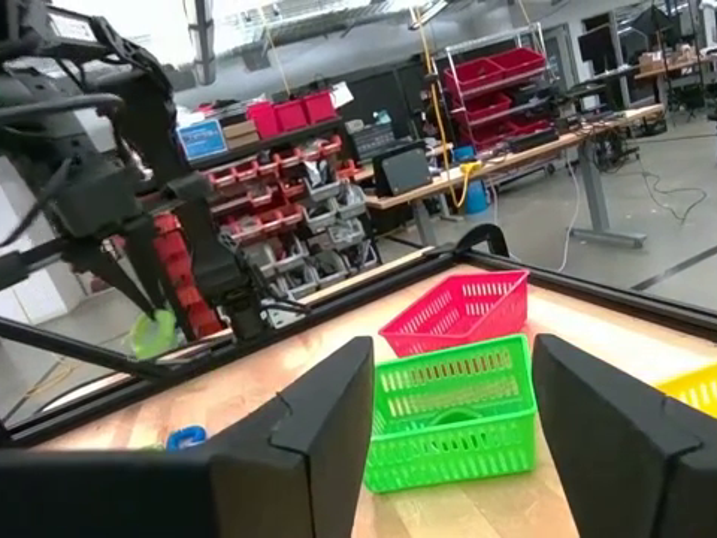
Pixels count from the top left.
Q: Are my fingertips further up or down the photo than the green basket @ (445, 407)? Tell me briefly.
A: The fingertips are further up in the photo.
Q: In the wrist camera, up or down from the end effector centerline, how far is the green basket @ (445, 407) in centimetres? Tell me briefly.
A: Go 21.1 centimeters down.
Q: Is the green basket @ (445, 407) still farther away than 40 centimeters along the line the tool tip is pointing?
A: No
